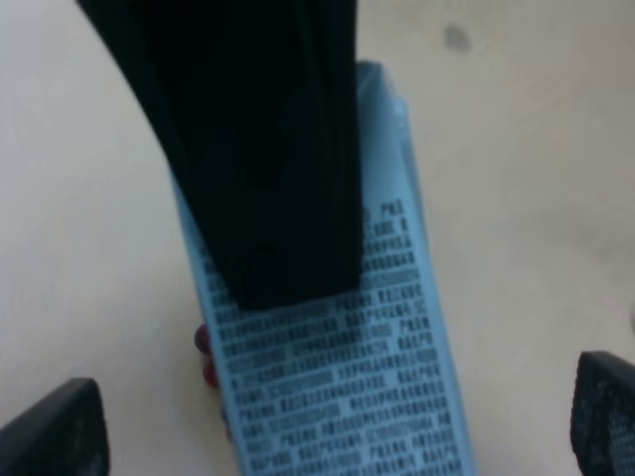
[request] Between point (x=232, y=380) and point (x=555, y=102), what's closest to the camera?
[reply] point (x=232, y=380)
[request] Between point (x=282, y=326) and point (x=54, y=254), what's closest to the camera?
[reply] point (x=282, y=326)
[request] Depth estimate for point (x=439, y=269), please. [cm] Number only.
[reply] 36.4
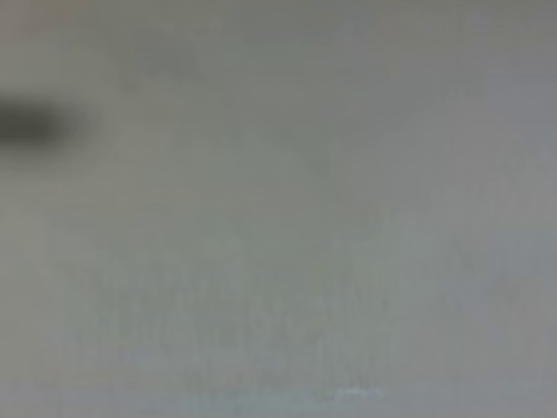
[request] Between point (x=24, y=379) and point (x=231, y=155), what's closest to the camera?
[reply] point (x=24, y=379)
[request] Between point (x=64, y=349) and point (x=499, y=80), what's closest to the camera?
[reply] point (x=64, y=349)
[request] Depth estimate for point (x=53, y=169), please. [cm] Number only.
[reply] 48.9
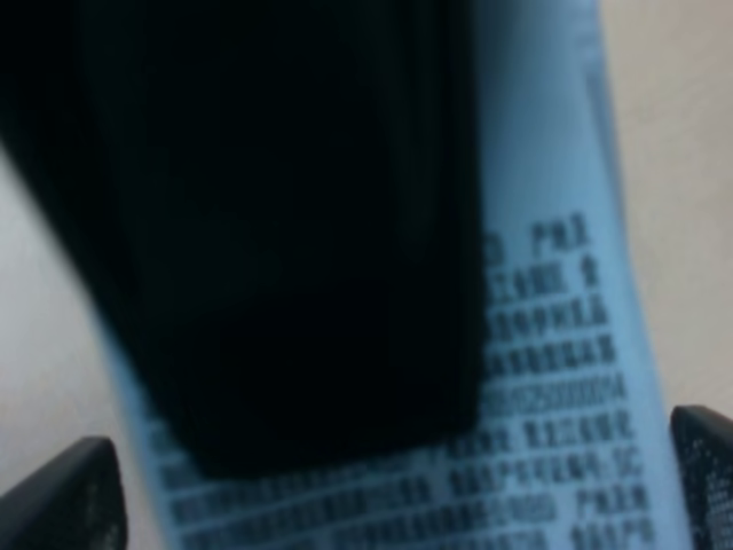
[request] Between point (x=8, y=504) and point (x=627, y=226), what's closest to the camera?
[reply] point (x=8, y=504)
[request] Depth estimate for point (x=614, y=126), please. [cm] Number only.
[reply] 32.3
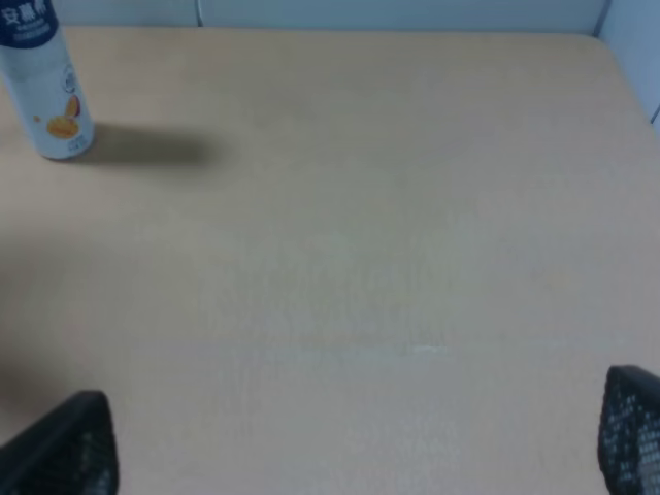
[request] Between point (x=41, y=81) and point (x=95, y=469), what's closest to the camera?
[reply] point (x=95, y=469)
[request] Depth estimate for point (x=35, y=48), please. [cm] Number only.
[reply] 42.8
